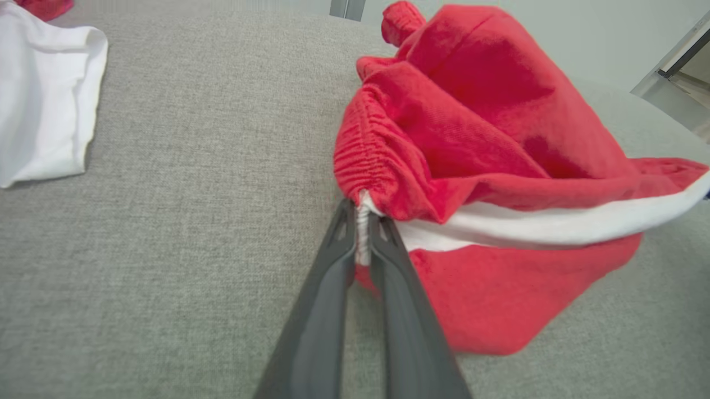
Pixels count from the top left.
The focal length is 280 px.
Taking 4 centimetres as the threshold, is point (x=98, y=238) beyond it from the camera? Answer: yes
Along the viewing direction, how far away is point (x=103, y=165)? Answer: The z-distance from the camera to point (x=103, y=165) is 12.0 centimetres.
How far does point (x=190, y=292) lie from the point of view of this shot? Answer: The camera depth at point (x=190, y=292) is 10.3 centimetres.
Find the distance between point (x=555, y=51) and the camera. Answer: In camera coordinates, point (x=555, y=51) has a depth of 72.0 centimetres.
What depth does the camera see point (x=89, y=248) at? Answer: From the viewpoint of this photo, point (x=89, y=248) is 10.1 centimetres away.
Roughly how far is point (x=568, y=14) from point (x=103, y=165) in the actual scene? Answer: In the real scene, point (x=568, y=14) and point (x=103, y=165) are separated by 94.8 centimetres, point to point.
